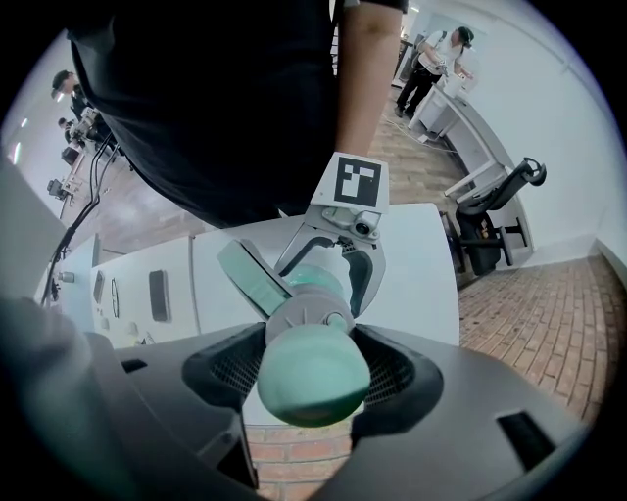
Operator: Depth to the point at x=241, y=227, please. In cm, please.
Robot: Maybe 36.6cm.
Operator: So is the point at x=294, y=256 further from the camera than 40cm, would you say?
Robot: no
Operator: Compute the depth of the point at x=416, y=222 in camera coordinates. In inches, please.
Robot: Approximately 15.8in.
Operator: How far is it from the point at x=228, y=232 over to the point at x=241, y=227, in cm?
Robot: Close to 3.9cm.
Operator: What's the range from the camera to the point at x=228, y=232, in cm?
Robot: 36.5cm.
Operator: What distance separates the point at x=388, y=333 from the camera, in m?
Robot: Somewhere near 0.083m.
